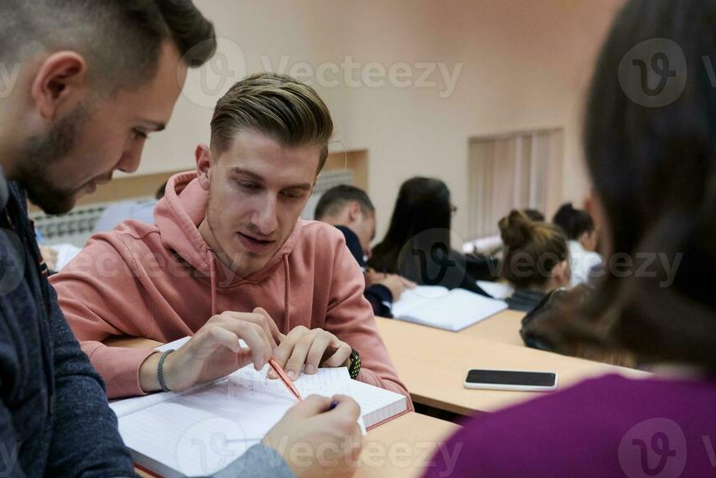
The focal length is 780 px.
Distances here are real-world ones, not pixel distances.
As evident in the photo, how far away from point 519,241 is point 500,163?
328cm

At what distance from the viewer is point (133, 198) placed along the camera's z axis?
366 centimetres

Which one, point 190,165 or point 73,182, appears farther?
point 190,165

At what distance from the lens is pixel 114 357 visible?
129 cm

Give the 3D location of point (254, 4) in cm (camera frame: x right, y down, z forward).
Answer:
(-53, -119, 403)

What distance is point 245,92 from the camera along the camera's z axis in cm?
153

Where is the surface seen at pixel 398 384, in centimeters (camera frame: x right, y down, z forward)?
(7, 27, 147)

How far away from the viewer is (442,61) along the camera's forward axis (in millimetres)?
5398

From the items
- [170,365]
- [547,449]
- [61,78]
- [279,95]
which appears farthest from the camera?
[279,95]

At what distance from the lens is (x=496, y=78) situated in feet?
19.6

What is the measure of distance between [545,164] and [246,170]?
5.74m

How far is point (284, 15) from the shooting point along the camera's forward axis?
166 inches

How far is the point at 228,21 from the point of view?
12.8 ft

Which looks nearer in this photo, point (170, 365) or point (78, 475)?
point (78, 475)

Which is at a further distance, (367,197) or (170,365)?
(367,197)

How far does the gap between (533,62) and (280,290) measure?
203 inches

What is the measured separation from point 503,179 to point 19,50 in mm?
5810

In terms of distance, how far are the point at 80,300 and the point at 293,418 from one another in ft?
2.23

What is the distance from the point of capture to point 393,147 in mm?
5066

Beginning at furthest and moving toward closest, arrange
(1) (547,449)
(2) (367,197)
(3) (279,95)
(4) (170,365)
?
1. (2) (367,197)
2. (3) (279,95)
3. (4) (170,365)
4. (1) (547,449)

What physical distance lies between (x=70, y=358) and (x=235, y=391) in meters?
0.25

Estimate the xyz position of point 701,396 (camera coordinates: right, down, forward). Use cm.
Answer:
(20, 9, 48)

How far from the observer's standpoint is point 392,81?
503 cm
